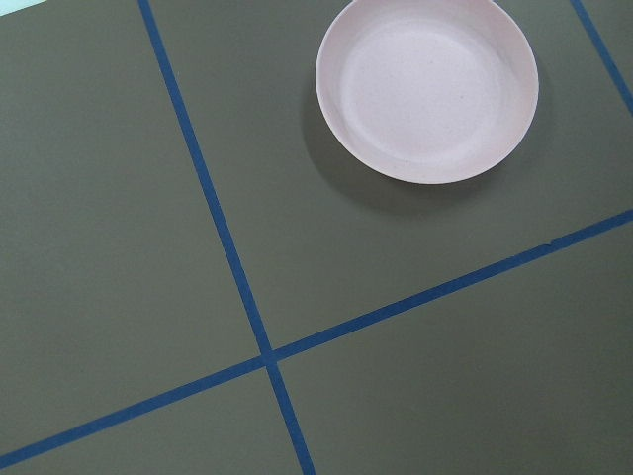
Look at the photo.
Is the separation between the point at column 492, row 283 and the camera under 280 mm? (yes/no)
no

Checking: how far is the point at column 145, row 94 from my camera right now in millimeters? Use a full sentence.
The range from the camera to the point at column 145, row 94 is 437 mm.

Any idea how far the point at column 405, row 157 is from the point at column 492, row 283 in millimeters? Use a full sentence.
The distance separating the point at column 405, row 157 and the point at column 492, row 283 is roughly 138 mm.

